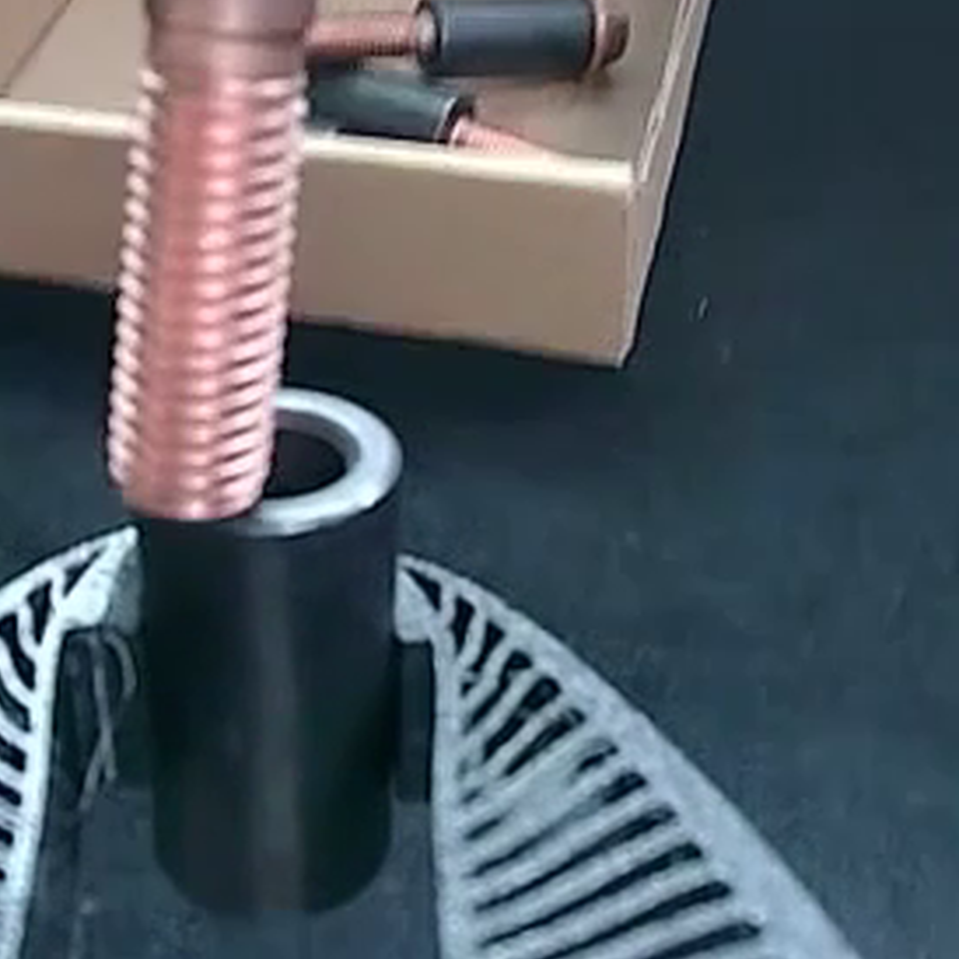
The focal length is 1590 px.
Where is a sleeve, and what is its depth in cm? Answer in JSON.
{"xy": [278, 719], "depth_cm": 11.5}
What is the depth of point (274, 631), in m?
0.11
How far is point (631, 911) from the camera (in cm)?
9.0
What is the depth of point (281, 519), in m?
0.11
